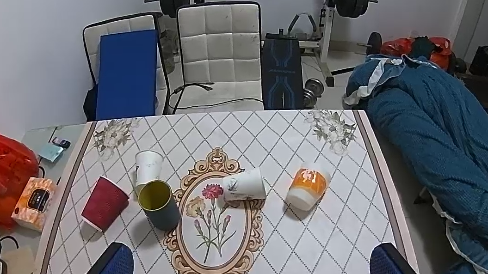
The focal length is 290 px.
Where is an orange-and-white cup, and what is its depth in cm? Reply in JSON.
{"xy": [311, 181], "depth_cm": 60.5}
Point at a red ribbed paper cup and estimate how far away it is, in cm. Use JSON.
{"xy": [108, 200], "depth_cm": 58.4}
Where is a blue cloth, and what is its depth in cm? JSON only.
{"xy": [447, 140], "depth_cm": 123.3}
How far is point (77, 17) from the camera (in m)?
1.094
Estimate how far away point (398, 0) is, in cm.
206.2
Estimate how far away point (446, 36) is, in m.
2.315
